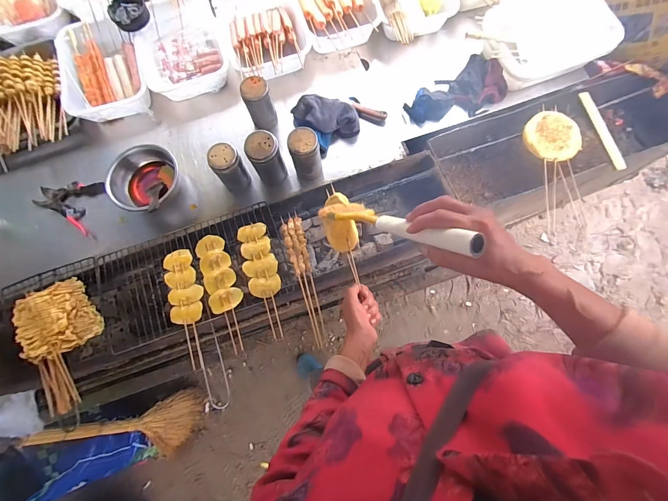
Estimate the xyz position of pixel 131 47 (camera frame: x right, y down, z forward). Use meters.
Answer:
(-0.498, -0.500, 0.784)

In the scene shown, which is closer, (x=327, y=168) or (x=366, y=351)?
(x=366, y=351)

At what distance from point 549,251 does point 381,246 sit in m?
1.113

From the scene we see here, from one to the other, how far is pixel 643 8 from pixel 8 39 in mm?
1542

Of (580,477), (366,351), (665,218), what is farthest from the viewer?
(665,218)

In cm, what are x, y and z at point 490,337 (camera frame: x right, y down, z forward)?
(31.3, 17.4, 63.9)

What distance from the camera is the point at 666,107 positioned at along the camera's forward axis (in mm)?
794

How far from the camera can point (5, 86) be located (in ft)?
2.389

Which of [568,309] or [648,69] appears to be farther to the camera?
[648,69]

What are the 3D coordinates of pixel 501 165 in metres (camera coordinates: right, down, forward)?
(0.427, -0.216, 0.811)

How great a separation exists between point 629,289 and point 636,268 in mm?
100

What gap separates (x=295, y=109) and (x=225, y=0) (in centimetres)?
35.4

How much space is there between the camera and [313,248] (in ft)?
2.520

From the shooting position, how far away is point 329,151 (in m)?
0.791

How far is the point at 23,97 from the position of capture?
728 millimetres

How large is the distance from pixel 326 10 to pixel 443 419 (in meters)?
0.916

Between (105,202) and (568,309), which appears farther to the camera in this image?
(105,202)

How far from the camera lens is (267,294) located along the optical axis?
66.7 cm

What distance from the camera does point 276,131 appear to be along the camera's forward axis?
2.670 feet

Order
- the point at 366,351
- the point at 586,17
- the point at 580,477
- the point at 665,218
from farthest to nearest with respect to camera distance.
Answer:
the point at 665,218 > the point at 586,17 > the point at 366,351 > the point at 580,477

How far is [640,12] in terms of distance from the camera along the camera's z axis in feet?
2.493

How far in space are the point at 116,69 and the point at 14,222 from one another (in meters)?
0.439

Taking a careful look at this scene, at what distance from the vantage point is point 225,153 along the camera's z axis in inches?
25.83
